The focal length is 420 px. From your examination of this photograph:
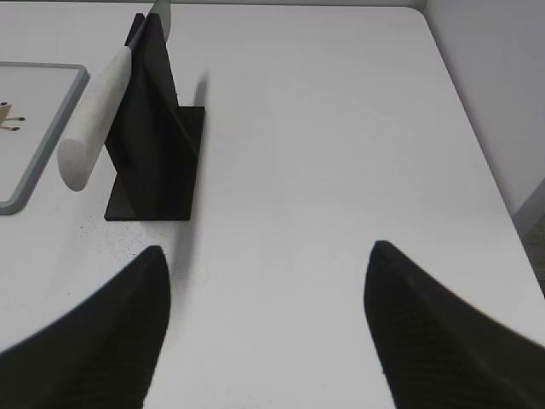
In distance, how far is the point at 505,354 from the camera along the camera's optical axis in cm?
6.8

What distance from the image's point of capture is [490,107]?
18.32 inches

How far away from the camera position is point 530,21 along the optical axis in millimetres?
405

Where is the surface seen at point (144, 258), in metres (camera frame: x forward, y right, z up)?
(0.105, -0.033, -0.017)

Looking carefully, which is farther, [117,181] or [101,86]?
[117,181]

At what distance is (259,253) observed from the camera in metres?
0.370

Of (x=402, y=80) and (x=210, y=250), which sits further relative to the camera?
(x=402, y=80)

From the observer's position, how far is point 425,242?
381 millimetres

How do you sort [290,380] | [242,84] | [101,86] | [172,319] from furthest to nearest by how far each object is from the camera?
[242,84]
[172,319]
[290,380]
[101,86]

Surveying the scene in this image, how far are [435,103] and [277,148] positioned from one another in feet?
0.669

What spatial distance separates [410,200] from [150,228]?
24.9 cm

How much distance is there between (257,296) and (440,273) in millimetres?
159

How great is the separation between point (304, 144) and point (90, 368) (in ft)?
1.300

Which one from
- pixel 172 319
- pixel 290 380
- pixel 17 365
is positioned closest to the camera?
pixel 17 365

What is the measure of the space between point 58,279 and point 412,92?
430 mm

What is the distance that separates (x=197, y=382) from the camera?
11.97 inches

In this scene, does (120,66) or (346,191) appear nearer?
(120,66)

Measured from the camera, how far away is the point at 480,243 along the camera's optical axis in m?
0.382

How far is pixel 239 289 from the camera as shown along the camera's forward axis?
349 millimetres

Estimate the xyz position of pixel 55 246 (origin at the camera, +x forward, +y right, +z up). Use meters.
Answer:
(0.372, -0.193, -0.051)

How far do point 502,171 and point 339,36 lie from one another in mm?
286

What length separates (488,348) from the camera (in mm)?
70

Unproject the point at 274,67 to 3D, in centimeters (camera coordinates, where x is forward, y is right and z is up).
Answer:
(53.8, 0.1, 15.6)
